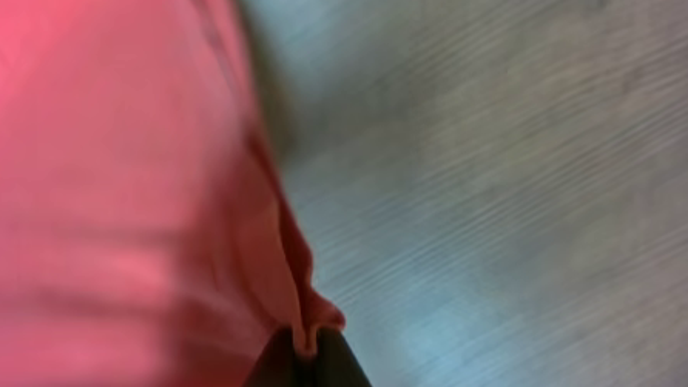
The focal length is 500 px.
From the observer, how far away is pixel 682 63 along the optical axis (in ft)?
1.04

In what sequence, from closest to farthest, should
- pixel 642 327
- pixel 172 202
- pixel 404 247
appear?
pixel 172 202
pixel 404 247
pixel 642 327

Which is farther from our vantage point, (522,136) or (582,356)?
(582,356)

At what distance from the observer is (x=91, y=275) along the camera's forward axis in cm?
31.5

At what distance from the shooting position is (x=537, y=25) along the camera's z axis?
0.30m

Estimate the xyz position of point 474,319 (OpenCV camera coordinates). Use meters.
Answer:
(0.088, 0.085, 0.351)

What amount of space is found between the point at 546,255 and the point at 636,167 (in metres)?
0.08

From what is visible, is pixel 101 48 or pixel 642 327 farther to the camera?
pixel 642 327

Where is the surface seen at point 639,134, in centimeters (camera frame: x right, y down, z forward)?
(18.5, -3.7, 32.6)

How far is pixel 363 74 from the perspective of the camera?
303mm

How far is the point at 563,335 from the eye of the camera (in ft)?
1.18

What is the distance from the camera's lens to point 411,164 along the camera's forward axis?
32.0 centimetres

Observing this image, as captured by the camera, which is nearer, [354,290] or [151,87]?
[151,87]

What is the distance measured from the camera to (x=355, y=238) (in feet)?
1.08

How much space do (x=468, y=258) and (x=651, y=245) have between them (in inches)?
4.79

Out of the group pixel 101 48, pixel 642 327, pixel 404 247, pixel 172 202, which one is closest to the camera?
pixel 101 48

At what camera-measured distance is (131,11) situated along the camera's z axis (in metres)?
0.28

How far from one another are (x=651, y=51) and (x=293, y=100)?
0.720 ft

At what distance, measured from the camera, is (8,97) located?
11.20 inches

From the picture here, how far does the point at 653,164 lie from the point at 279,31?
25.0 centimetres

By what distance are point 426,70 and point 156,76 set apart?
0.16 m

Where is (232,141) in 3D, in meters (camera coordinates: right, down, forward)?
(-0.070, -0.033, 0.306)

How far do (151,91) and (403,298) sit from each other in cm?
21.0
